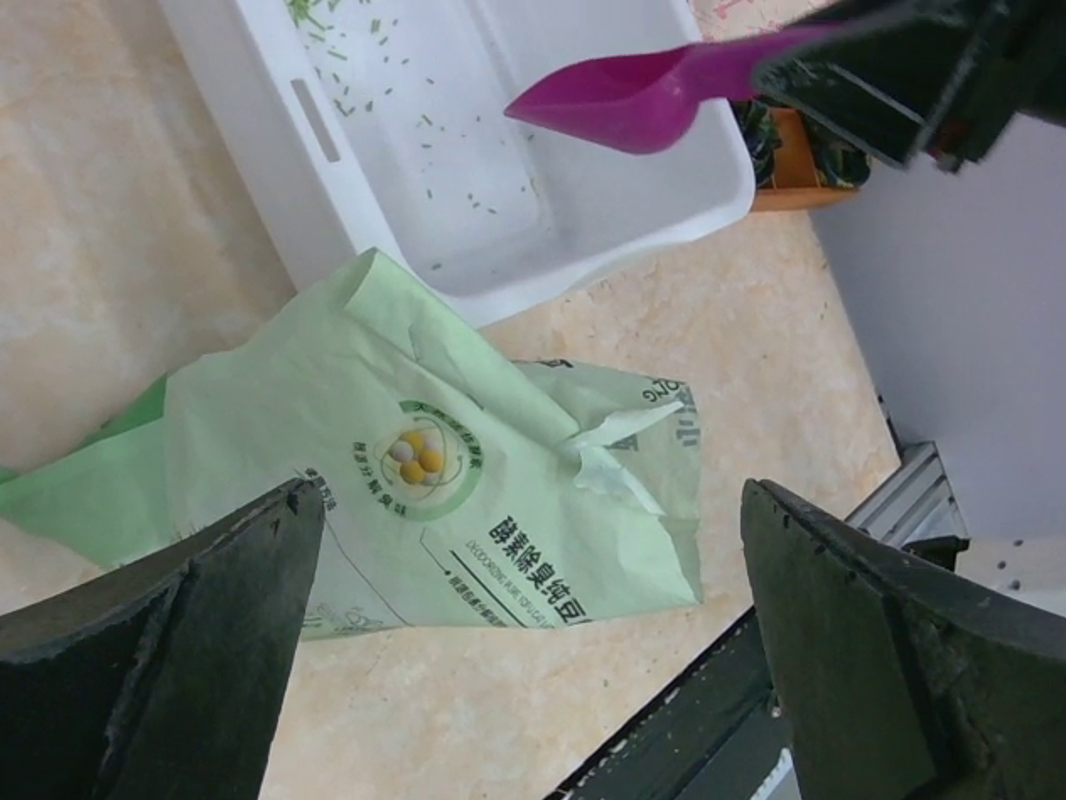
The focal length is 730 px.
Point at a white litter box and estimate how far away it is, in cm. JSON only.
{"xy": [361, 93], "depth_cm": 49.6}
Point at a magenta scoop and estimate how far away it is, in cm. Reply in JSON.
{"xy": [619, 102], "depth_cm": 35.7}
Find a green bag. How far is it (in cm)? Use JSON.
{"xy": [505, 471], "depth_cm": 26.9}
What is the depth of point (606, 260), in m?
0.402
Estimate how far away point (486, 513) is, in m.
0.275
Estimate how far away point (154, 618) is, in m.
0.084
